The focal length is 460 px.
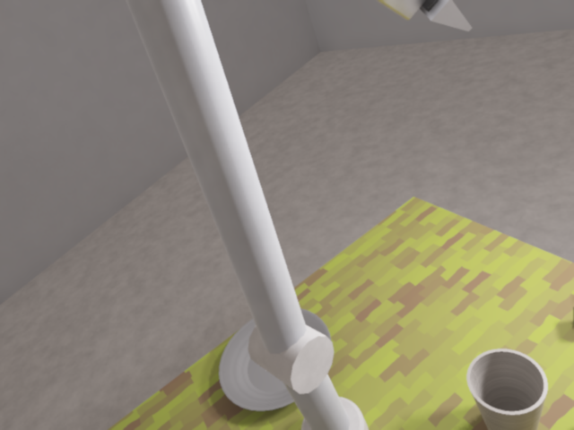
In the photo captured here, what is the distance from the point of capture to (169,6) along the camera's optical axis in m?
0.27

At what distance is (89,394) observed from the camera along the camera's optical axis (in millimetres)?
1597

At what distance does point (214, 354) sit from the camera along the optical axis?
71.6cm

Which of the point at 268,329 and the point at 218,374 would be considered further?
the point at 218,374

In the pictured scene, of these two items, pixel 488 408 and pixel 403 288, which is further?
pixel 403 288

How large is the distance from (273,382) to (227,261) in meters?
1.32

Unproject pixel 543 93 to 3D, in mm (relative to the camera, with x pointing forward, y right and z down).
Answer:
(2119, 1187, -563)

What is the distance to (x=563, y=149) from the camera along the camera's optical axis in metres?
1.76

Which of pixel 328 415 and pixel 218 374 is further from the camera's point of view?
pixel 218 374

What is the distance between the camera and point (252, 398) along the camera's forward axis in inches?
24.21

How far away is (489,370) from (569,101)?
193.9 cm

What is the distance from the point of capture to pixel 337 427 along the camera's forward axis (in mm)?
494

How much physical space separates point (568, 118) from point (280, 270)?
1978 millimetres

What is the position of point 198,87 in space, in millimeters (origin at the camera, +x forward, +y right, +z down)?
(293, -57, -82)

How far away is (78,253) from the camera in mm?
2425

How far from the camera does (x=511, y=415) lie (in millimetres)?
423

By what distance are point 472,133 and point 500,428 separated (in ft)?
5.95

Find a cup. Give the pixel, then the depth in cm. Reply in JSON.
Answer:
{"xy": [508, 389], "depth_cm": 49.9}
